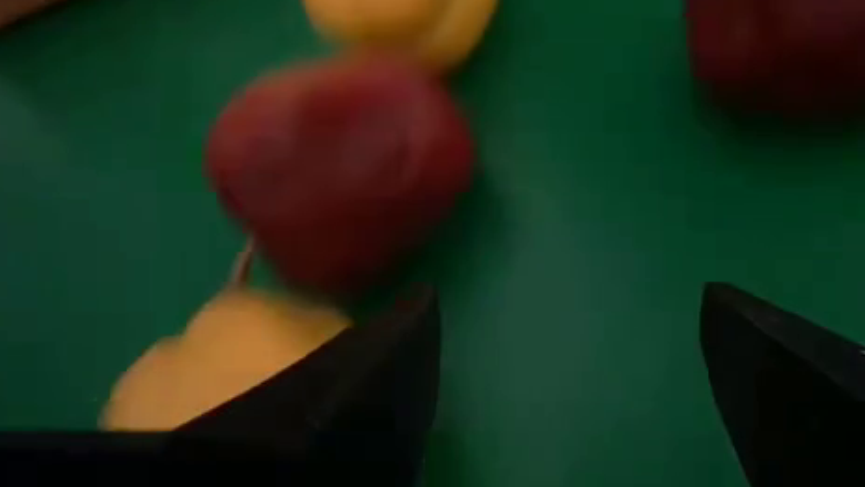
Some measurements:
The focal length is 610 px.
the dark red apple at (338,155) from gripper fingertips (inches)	4
